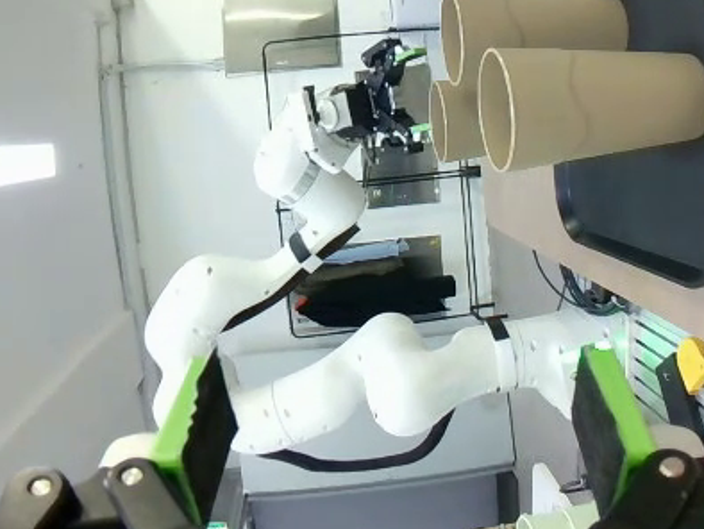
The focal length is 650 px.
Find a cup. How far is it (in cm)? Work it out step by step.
Location: (553, 104)
Edge pixels: (595, 52), (595, 154)
Size in pixels = 154 − 52 = 102 px
Physical size ≈ 6.9 cm
Depth = focal length × physical size ÷ size in pixels = 650 × 6.9 ÷ 102 = 44.0 cm
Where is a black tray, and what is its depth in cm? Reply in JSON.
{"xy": [653, 209], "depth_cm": 53.6}
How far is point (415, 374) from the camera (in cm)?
90.2
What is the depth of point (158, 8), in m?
4.501
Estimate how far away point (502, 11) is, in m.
0.523
